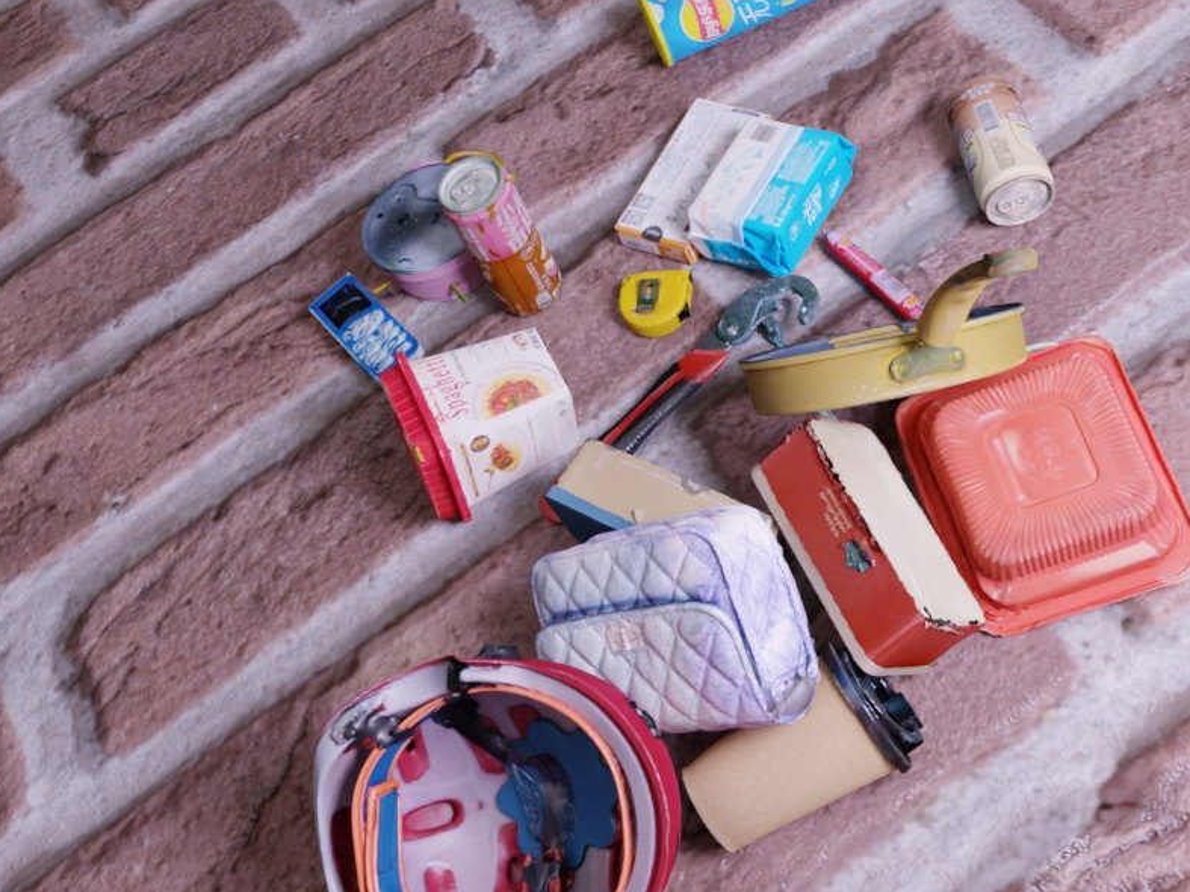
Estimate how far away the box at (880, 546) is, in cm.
91.1
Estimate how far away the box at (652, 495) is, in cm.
97.9
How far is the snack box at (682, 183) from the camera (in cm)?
118.1
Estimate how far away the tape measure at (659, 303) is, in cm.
112.3
